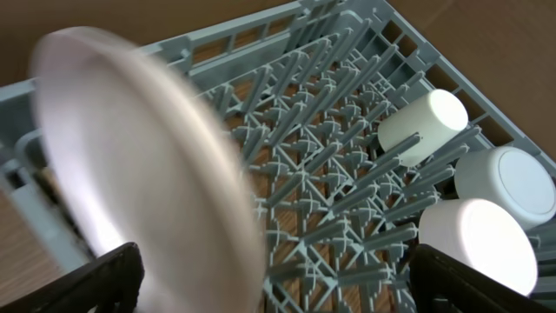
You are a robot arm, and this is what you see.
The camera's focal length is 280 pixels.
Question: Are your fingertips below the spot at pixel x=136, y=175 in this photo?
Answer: Yes.

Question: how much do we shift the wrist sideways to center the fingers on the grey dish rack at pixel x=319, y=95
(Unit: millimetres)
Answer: The lateral shift required before the jaws line up with the grey dish rack at pixel x=319, y=95 is 54 mm to the right.

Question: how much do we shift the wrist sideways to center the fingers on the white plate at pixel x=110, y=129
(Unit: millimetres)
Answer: The lateral shift required before the jaws line up with the white plate at pixel x=110, y=129 is 97 mm to the left.

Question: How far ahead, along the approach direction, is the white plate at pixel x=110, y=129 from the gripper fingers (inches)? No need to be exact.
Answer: For the fingertips to be even with the white plate at pixel x=110, y=129, the arm must advance 3 in.

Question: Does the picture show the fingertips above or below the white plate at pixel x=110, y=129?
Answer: The fingertips appear below the white plate at pixel x=110, y=129 in the picture.

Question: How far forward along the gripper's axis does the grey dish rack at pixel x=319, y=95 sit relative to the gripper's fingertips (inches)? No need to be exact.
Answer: To be level with the grey dish rack at pixel x=319, y=95, the gripper must still advance 11 in.

